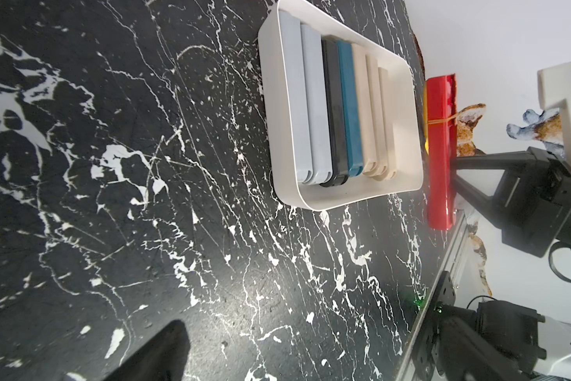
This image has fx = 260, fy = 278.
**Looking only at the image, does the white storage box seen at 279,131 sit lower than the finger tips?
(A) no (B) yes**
(A) no

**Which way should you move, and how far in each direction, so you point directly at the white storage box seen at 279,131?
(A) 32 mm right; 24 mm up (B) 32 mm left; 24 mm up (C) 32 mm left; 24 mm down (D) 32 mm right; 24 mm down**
(B) 32 mm left; 24 mm up

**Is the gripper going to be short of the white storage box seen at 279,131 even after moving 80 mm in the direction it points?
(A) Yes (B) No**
(A) Yes

